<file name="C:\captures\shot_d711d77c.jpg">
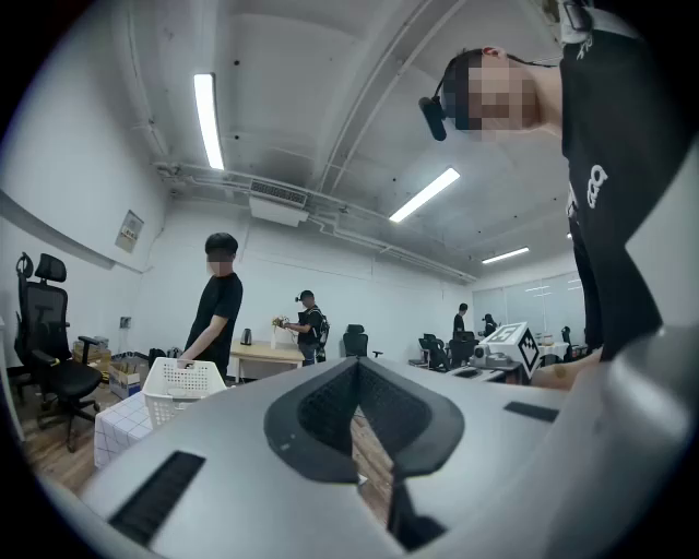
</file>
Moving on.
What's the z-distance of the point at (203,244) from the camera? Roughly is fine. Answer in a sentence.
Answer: In camera coordinates, the point at (203,244) has a depth of 232 cm.
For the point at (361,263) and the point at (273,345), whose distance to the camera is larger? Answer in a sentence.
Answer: Of the point at (361,263) and the point at (273,345), the more remote from the camera is the point at (361,263).
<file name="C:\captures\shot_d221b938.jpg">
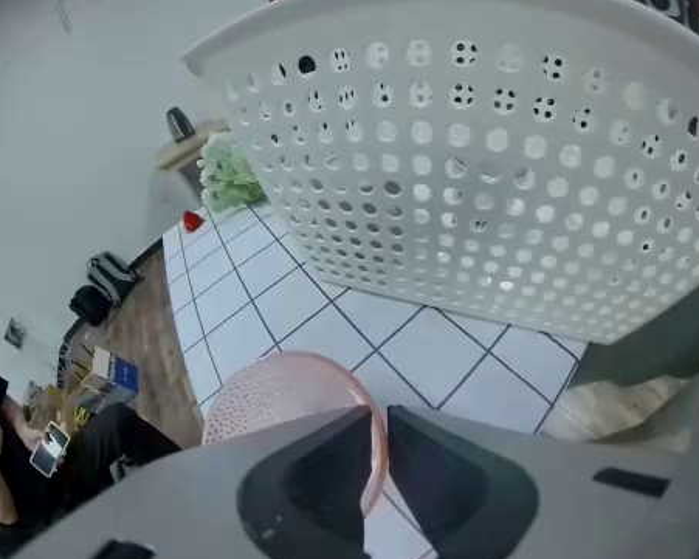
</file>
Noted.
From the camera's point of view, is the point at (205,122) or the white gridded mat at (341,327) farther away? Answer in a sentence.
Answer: Between the white gridded mat at (341,327) and the point at (205,122), the object deeper in the scene is the point at (205,122).
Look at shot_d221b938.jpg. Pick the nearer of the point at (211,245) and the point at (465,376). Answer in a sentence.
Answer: Out of the point at (211,245) and the point at (465,376), closest to the camera is the point at (465,376).
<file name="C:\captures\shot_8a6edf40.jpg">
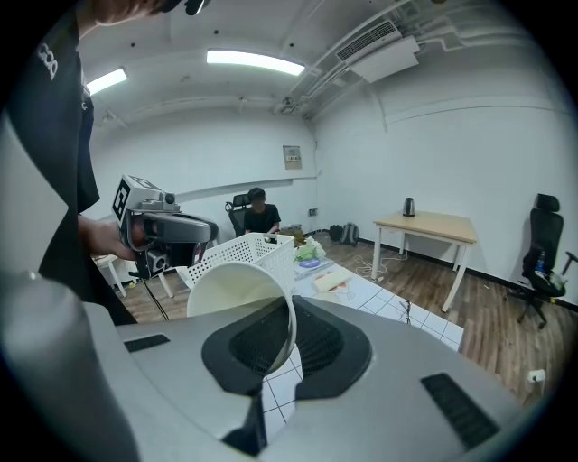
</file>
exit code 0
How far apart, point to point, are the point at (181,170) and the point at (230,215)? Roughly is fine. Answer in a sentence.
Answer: The Euclidean distance from the point at (181,170) to the point at (230,215) measures 132 cm.
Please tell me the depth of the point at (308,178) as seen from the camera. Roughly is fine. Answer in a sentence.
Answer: Measured from the camera, the point at (308,178) is 323 cm away.
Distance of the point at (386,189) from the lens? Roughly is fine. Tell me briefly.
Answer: The depth of the point at (386,189) is 196 cm.
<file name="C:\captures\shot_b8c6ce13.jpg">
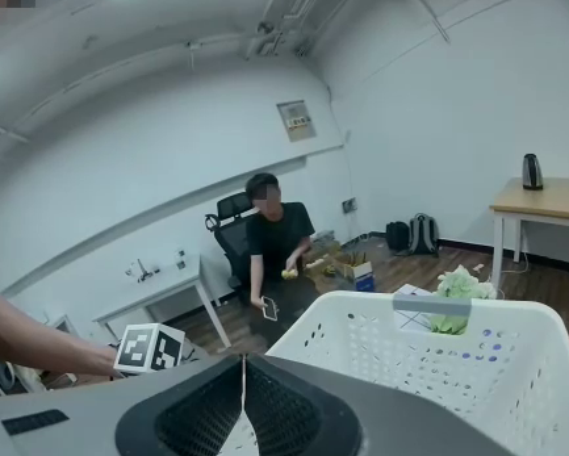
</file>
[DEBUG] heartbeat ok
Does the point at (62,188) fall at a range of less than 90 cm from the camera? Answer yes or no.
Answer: no
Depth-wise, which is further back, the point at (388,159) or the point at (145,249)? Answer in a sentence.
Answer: Measured from the camera, the farther of the point at (388,159) and the point at (145,249) is the point at (388,159).
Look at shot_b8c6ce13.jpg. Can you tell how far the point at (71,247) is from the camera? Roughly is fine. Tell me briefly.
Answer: The point at (71,247) sits 155 cm from the camera.
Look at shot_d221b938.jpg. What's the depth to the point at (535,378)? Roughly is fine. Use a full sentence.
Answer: The camera's distance to the point at (535,378) comes out to 14 cm.
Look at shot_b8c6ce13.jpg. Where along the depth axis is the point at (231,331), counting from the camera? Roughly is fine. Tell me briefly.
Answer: The scene depth at the point at (231,331) is 179 cm.
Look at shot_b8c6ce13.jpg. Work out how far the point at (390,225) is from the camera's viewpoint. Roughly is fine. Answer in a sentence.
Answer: Measured from the camera, the point at (390,225) is 250 cm away.
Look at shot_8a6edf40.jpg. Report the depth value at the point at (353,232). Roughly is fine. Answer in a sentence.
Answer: Looking through the camera, the point at (353,232) is about 262 cm away.
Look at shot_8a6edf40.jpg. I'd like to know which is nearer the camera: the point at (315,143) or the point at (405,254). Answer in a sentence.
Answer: Of the point at (315,143) and the point at (405,254), the one in front from the camera's view is the point at (405,254).
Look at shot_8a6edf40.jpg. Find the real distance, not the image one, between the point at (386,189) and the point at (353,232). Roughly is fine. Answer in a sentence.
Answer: distance from the point at (386,189) to the point at (353,232) is roughly 104 cm
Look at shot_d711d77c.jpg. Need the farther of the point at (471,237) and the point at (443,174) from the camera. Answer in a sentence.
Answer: Between the point at (471,237) and the point at (443,174), the one lying at greater depth is the point at (471,237).
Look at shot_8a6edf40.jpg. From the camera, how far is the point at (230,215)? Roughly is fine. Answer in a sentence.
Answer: The point at (230,215) appears at a camera distance of 215 cm.
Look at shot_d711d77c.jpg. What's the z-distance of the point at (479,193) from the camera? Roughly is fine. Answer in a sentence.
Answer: Along the camera's viewing axis, the point at (479,193) is 254 cm out.
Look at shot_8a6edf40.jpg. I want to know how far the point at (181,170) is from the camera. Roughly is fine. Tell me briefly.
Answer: The scene depth at the point at (181,170) is 200 cm.
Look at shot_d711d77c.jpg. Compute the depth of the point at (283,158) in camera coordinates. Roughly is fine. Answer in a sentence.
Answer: The camera is separated from the point at (283,158) by 215 cm.
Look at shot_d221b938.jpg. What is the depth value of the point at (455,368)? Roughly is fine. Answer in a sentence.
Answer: The distance from the camera to the point at (455,368) is 17 cm.
